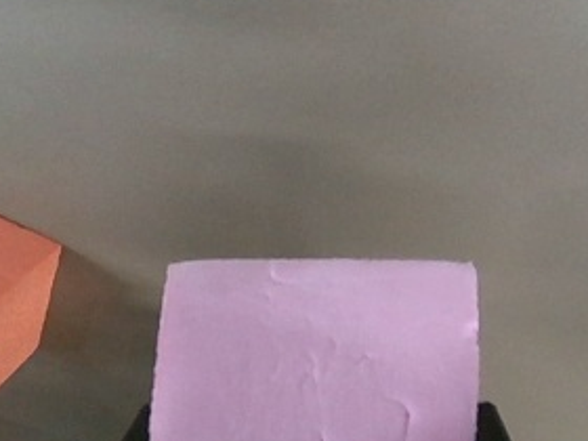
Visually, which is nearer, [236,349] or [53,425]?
[236,349]

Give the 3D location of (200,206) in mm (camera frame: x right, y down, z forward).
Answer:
(-36, -6, 323)

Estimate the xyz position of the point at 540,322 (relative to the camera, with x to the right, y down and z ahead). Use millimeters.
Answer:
(93, 38, 302)

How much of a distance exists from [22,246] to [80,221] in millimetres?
25

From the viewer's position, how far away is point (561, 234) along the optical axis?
0.284 meters

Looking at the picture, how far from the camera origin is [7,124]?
333mm

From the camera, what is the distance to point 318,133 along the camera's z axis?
0.967 ft

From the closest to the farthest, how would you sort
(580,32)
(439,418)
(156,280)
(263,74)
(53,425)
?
(439,418) < (580,32) < (263,74) < (156,280) < (53,425)

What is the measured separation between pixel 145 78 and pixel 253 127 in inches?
1.73

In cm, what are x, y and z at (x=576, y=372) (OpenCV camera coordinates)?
(10.8, 5.8, 30.7)

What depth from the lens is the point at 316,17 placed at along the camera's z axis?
10.85 inches

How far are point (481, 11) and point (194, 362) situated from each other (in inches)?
6.56

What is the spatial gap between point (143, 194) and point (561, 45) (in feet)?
0.557

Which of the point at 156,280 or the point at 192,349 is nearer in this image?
the point at 192,349

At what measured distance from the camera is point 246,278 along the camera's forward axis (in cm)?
15.0

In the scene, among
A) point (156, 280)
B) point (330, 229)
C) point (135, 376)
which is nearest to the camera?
point (330, 229)

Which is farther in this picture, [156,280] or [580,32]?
[156,280]

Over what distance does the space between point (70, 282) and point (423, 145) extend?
166mm

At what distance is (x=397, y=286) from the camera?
14.5 cm

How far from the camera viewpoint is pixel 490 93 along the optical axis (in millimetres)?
269

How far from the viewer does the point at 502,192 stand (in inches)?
11.16

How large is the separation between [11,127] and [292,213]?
119mm

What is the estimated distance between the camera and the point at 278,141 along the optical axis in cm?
30.1
